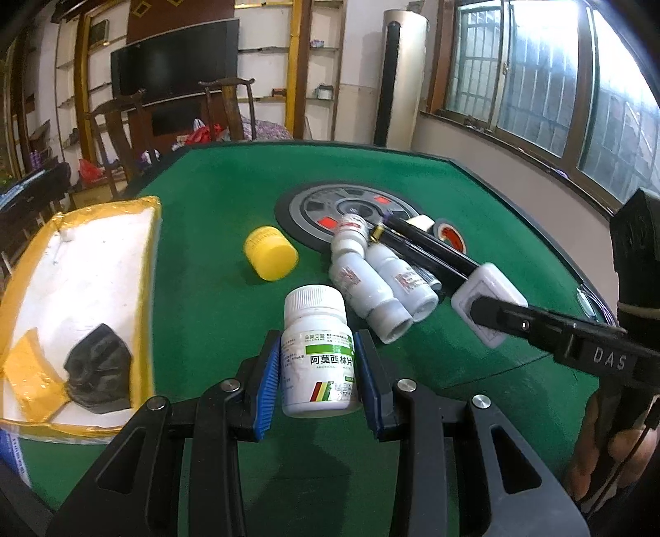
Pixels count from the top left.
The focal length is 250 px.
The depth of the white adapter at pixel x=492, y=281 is 13.3 cm.
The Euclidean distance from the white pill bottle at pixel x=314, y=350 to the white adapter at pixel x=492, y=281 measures 11.9 cm.
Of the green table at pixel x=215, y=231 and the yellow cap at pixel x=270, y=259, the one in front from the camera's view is the yellow cap.
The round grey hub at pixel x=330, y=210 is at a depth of 34.2 cm.
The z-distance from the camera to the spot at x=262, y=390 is 7.7 cm.
